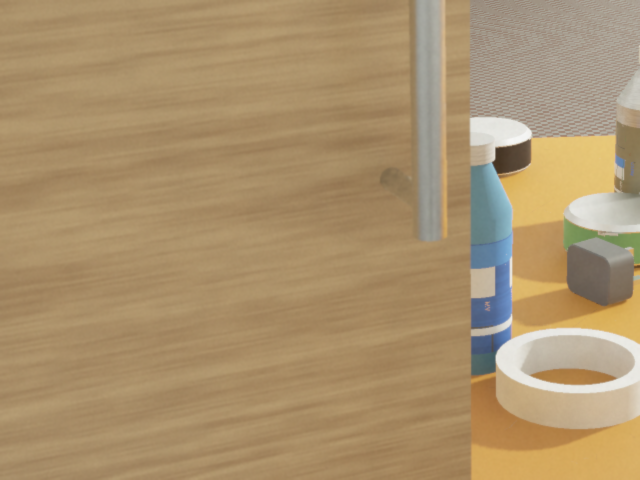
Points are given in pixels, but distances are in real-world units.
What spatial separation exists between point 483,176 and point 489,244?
0.043 m

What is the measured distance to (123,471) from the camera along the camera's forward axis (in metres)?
0.517

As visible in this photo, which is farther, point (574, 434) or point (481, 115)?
point (481, 115)

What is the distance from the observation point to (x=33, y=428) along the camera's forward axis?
0.501 meters

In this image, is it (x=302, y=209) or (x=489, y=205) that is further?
(x=489, y=205)

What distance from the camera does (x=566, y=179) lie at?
55.16 inches

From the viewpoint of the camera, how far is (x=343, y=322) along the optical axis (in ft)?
1.738

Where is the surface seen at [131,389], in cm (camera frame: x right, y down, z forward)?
(-6.1, 4.8, 50.9)

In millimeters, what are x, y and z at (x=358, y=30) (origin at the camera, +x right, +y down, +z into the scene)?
(12, -66, 498)

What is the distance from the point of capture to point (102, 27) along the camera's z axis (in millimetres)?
468

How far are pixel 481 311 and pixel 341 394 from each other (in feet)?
1.591

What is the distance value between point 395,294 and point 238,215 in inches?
2.57

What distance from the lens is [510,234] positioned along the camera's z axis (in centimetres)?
101.2

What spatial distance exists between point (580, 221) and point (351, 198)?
709mm

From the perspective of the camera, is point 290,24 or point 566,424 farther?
point 566,424

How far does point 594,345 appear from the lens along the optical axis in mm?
1023

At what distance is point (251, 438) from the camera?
53.1 centimetres

